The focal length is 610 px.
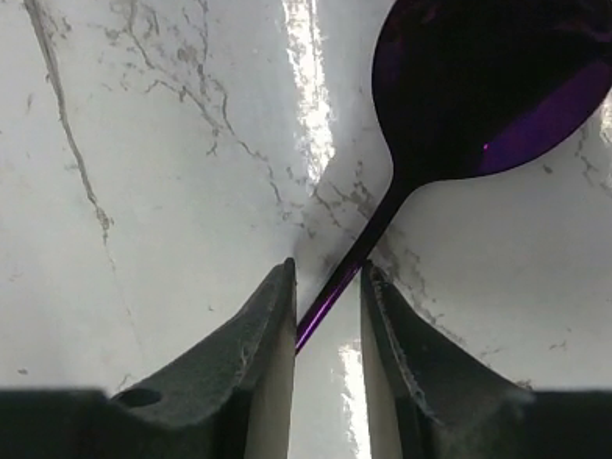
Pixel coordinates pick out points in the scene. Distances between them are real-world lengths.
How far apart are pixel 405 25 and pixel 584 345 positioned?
0.292 ft

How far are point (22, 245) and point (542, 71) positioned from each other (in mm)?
151

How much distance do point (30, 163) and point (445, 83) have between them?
0.11 meters

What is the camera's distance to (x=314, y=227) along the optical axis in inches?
5.87

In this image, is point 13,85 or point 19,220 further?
point 19,220

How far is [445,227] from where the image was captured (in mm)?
139

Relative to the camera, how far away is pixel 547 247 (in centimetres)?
13.4

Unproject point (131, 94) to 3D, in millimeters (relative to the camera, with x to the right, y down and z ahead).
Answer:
(-41, -32, 144)

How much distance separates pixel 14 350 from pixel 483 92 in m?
0.18

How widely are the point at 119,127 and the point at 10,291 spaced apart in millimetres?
79

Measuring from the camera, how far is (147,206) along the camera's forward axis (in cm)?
16.1

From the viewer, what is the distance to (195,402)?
0.07 meters

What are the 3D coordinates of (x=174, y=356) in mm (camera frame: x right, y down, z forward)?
(-40, 39, 191)

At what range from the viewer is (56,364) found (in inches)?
8.26

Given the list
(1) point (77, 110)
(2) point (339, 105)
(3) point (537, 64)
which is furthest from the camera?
(1) point (77, 110)

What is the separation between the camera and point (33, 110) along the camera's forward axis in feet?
0.51

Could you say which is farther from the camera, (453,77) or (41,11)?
(41,11)

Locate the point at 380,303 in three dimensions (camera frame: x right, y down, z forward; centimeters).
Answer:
(1.4, 1.4, 11.5)

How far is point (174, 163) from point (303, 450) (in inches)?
4.05

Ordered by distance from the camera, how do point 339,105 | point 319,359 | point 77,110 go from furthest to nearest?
point 319,359
point 77,110
point 339,105

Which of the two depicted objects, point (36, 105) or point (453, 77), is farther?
point (36, 105)

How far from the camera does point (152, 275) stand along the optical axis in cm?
17.4

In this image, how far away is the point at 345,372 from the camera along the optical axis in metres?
0.17
